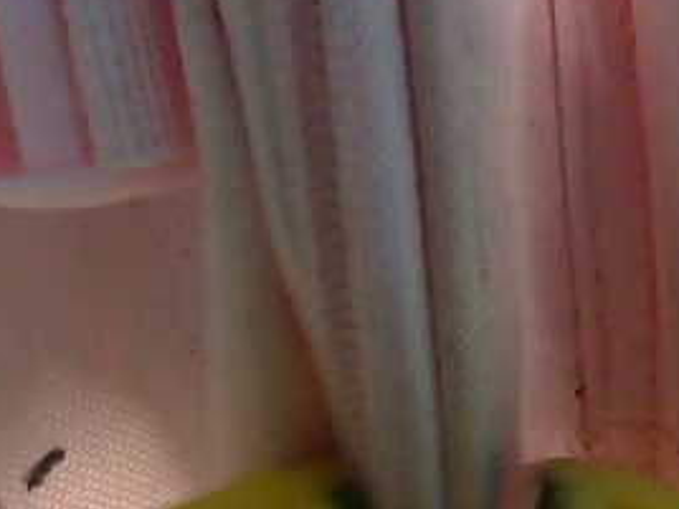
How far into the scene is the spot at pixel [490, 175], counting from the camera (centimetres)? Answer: around 8.5 cm
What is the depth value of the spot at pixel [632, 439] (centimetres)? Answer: around 12.0 cm
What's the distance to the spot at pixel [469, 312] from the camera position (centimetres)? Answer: around 8.5 cm
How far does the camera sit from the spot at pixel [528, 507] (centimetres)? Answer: around 9.1 cm
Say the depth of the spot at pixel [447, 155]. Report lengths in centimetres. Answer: around 8.3 cm
